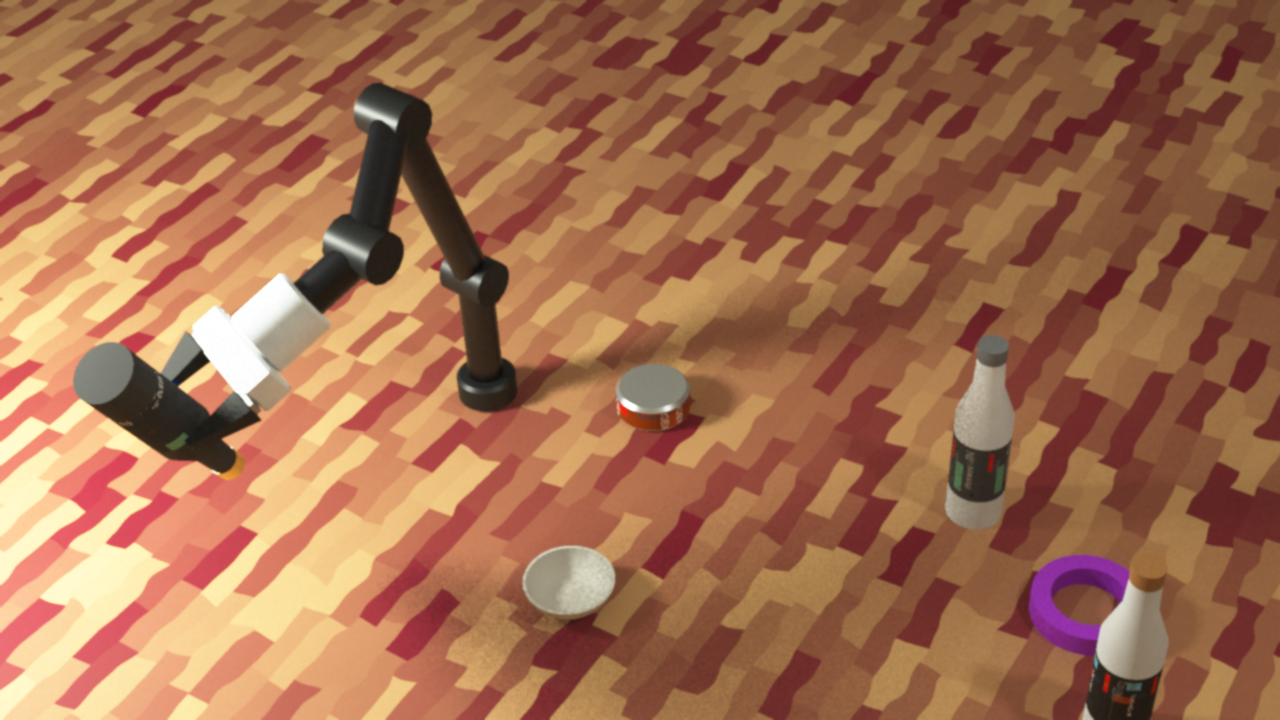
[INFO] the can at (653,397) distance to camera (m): 2.03
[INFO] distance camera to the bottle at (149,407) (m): 1.61
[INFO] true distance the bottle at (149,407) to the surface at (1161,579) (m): 0.90
